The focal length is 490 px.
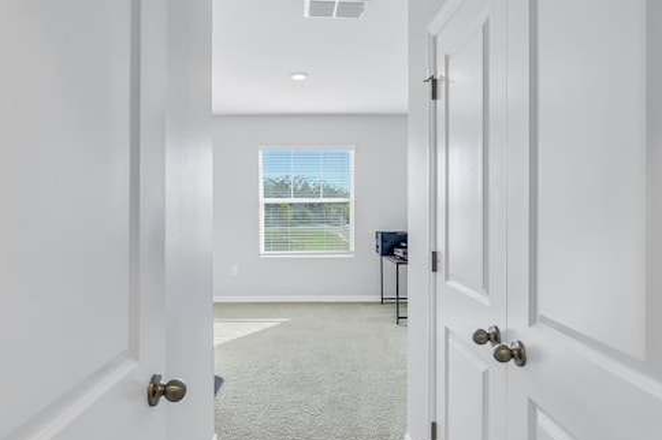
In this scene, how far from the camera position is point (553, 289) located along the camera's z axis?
109 centimetres

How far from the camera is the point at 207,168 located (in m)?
2.41

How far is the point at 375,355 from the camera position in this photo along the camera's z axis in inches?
167

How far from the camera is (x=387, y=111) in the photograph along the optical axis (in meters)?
6.57

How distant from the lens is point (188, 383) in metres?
1.95

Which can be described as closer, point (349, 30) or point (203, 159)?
point (203, 159)

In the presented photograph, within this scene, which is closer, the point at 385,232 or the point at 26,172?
the point at 26,172

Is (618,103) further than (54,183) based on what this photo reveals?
Yes

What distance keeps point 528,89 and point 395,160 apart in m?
5.73

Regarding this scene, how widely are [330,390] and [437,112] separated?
217cm

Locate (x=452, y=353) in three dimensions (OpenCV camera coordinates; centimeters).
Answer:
(46, 51, 185)

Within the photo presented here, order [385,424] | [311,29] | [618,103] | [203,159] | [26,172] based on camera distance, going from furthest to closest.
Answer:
[311,29], [385,424], [203,159], [618,103], [26,172]

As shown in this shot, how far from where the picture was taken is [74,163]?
2.19 ft

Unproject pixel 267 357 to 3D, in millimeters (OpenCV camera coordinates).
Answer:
(-546, 1181, 4178)

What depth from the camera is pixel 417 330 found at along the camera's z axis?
91.9 inches

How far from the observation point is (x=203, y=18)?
229cm

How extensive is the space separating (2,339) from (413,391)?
2.15 metres

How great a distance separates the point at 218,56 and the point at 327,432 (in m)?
3.07

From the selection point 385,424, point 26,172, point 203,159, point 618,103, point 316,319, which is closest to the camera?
point 26,172

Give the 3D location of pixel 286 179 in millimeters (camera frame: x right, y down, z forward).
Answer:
(-621, -559, 6874)

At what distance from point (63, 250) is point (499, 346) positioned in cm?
103

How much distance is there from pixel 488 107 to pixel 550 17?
1.28ft

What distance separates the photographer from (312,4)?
3025 millimetres
